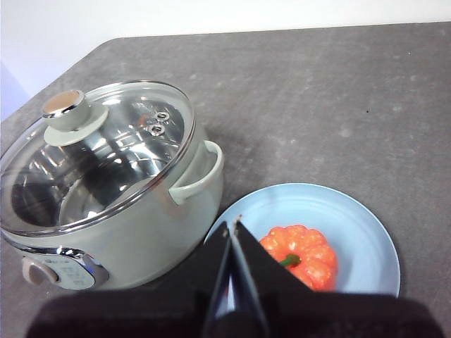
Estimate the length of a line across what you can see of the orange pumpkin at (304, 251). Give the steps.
Real size ≈ 7.0 cm
Opposite edges: (275, 227), (335, 277)
Size in the image = √((335 - 275)² + (277 - 227)²) = 78 px
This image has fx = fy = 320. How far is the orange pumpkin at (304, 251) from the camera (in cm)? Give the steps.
Distance = focal length · real size / size in the image = 320 · 7.0 / 78 = 28.7 cm
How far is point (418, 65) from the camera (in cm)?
52.7
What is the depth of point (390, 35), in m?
0.611
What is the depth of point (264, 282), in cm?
8.3
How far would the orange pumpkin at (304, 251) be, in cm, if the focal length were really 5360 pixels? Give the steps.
Distance = focal length · real size / size in the image = 5360 · 7.0 / 78 = 481.0 cm
